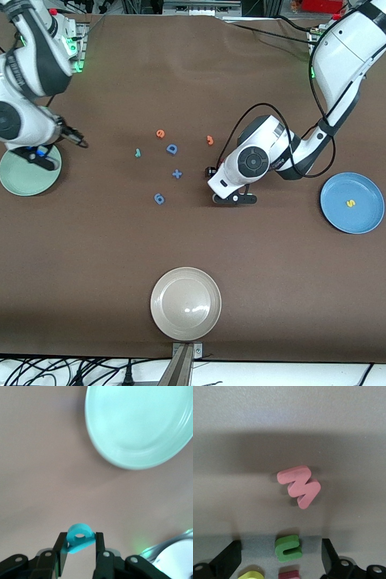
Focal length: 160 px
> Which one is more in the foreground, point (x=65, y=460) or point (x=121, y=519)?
point (x=65, y=460)
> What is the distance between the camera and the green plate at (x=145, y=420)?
10.7 inches
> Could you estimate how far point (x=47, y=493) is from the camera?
11.9 inches
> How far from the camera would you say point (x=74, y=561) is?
16.6 inches
